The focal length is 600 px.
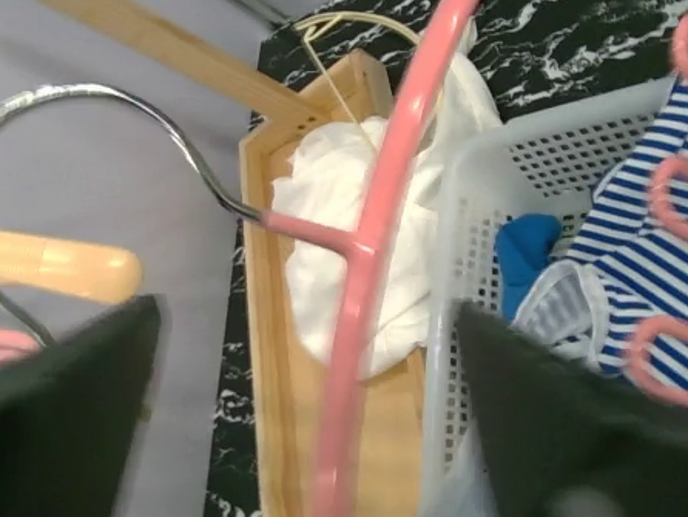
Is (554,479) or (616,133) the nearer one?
(554,479)

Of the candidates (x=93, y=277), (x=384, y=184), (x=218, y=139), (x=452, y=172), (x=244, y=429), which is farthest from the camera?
(x=218, y=139)

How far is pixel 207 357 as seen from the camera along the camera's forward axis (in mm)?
836

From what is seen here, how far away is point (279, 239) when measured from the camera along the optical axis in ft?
2.660

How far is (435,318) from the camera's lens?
0.492 metres

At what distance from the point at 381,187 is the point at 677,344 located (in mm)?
255

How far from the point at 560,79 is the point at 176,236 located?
523mm

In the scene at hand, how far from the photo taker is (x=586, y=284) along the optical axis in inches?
13.93

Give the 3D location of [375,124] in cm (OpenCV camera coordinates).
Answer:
(3.5, -14.9, 66.6)

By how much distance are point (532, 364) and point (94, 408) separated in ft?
0.246

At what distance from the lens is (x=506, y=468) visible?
0.110 m

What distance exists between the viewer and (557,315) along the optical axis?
36.8cm

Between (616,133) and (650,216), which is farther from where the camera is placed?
(616,133)

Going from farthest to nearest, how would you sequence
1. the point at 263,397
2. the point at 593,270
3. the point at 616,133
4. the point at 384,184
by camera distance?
the point at 263,397 > the point at 616,133 > the point at 593,270 > the point at 384,184

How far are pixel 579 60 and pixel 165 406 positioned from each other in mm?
627

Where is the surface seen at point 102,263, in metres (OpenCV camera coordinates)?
(-0.112, 0.002, 0.273)

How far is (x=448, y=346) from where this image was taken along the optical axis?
48.7 centimetres

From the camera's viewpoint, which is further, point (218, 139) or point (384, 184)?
point (218, 139)

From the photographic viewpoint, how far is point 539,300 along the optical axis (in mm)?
384

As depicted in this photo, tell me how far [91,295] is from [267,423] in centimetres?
45.1

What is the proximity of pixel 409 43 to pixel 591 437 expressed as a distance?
0.727 metres

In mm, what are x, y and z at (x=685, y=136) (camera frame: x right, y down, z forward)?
(209, -75, 375)

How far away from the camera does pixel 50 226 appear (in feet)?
2.272
